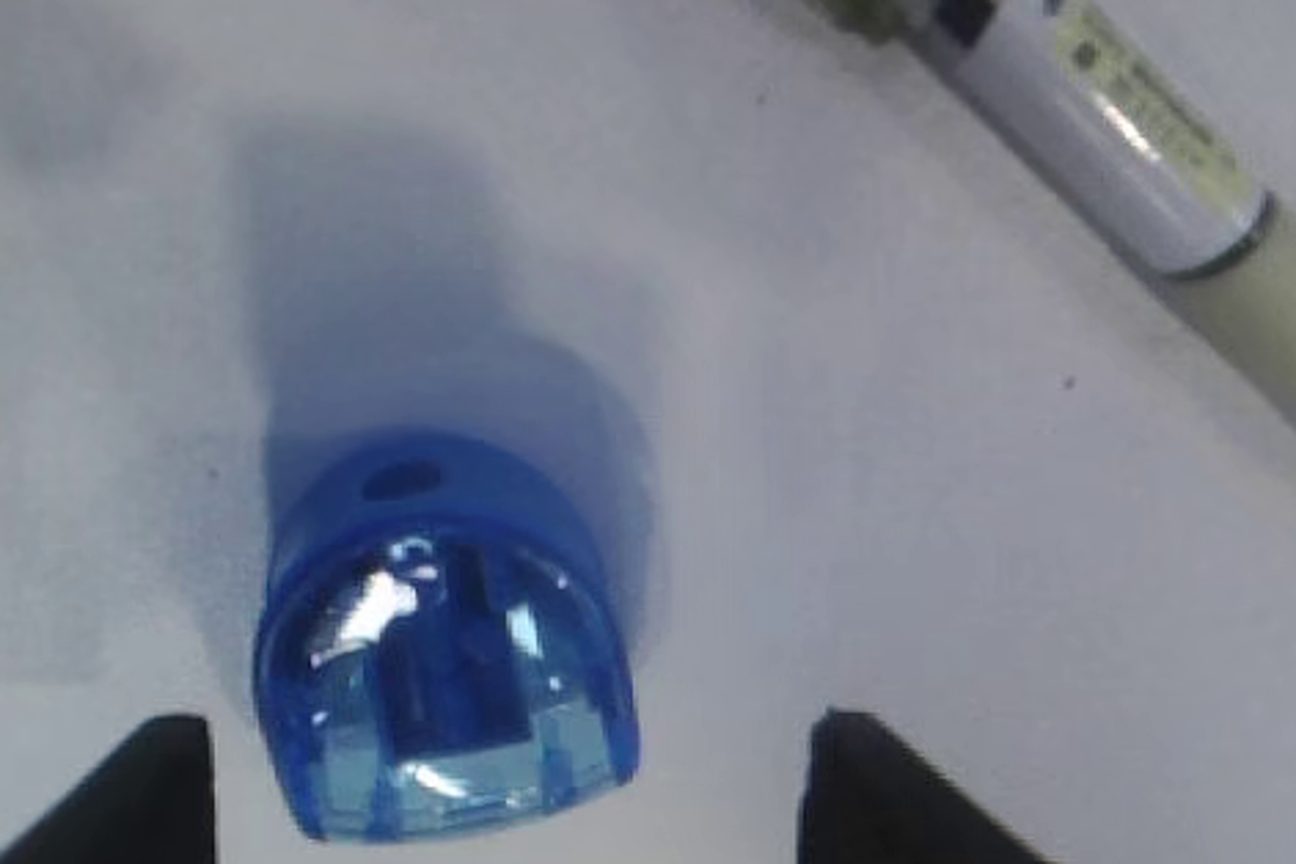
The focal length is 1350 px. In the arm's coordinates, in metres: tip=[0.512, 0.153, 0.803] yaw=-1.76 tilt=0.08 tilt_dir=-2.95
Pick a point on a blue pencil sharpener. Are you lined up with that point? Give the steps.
Blue pencil sharpener: pixel (444, 670)
Going straight down, the gripper lands at: (508, 738)
Offset right in the picture ≈ -0.007 m
Offset up in the picture ≈ 0.008 m
Picture right, in the arm's axes = (cos(yaw), sin(yaw)) = (cos(-1.76), sin(-1.76)) = (-0.188, -0.982)
Picture up, in the arm's axes = (-sin(yaw), cos(yaw)) = (0.982, -0.188)
Move = offset right · picture right + offset up · picture up = -0.007 · (-0.188, -0.982) + 0.008 · (0.982, -0.188) = (0.009, 0.005) m
Goal = tip + move = (0.512, 0.153) + (0.009, 0.005) = (0.521, 0.158) m
Length of the move = √(0.009² + 0.005²) = 0.010 m
Lined up (within 0.02 m)? 0.010 < 0.02, so yes
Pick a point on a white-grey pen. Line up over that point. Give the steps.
White-grey pen: pixel (1107, 105)
Going straight down, the gripper lands at: (508, 738)
Offset right in the picture ≈ 0.050 m
Offset up in the picture ≈ 0.057 m
Picture right, in the arm's axes = (cos(yaw), sin(yaw)) = (cos(-1.76), sin(-1.76)) = (-0.188, -0.982)
Picture up, in the arm's axes = (-sin(yaw), cos(yaw)) = (0.982, -0.188)
Move = offset right · picture right + offset up · picture up = 0.050 · (-0.188, -0.982) + 0.057 · (0.982, -0.188) = (0.047, -0.060) m
Goal = tip + move = (0.512, 0.153) + (0.047, -0.060) = (0.559, 0.093) m
Length of the move = √(0.047² + (-0.060)²) = 0.076 m
Lined up already (within 0.02 m)? 0.076 ≥ 0.02, so no
